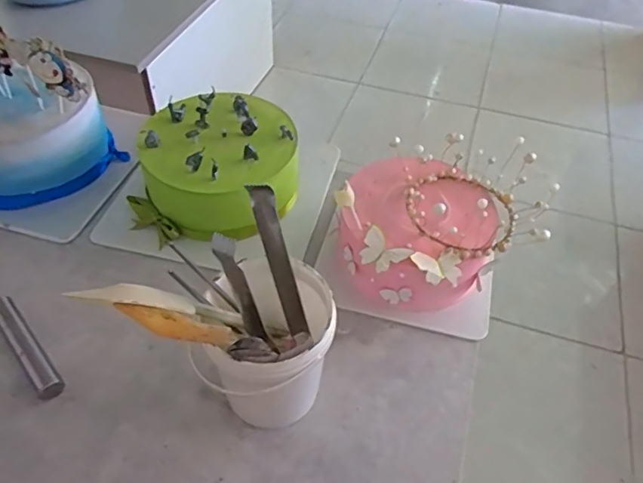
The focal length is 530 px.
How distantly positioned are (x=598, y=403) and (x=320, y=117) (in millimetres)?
1118

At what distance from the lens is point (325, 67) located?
6.077ft

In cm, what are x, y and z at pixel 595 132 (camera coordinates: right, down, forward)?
(83.7, -33.4, 162.8)

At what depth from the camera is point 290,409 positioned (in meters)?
0.52

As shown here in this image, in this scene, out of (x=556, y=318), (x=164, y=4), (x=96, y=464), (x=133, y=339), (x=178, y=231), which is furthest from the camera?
(x=164, y=4)

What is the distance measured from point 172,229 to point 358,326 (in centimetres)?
26.0

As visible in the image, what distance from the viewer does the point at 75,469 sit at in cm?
48.9

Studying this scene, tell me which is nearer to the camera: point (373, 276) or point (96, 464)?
point (96, 464)

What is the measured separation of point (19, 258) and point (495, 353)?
3.110 ft

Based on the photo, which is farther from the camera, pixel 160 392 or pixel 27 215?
pixel 27 215

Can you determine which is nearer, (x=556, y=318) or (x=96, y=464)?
(x=96, y=464)

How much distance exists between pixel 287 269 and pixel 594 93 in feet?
5.58

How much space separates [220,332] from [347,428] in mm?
213

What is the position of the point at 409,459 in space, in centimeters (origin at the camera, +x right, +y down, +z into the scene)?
(8.3, 20.6, 50.3)

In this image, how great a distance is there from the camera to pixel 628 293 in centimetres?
142.8

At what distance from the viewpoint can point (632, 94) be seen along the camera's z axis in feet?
6.89

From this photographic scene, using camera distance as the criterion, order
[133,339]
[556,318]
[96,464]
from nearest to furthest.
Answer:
[96,464]
[133,339]
[556,318]

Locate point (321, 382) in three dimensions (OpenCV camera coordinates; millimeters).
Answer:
(0, 144, 545)

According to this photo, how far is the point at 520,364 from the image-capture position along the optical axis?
1.15m

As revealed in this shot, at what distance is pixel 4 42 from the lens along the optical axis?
0.62 metres

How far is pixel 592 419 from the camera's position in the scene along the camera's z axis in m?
1.05

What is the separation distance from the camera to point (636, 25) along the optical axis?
225.1 cm

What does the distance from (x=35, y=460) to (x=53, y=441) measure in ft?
0.07
